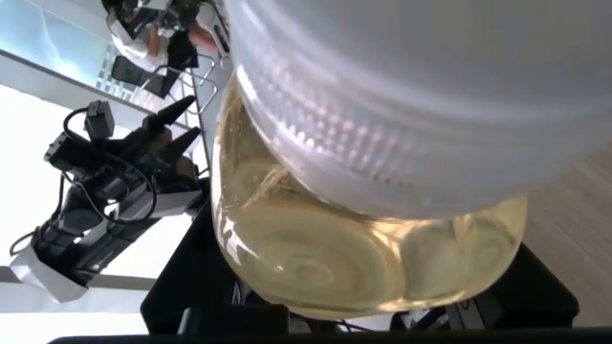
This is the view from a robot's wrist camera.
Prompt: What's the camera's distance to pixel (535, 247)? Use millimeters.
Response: 338 mm

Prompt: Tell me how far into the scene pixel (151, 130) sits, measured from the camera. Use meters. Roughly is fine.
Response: 0.51 m

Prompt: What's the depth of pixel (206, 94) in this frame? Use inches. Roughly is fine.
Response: 121 in

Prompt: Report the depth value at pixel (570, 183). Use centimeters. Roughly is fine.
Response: 33 cm

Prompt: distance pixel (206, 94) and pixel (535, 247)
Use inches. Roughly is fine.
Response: 123 in

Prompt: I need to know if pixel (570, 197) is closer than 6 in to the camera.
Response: No

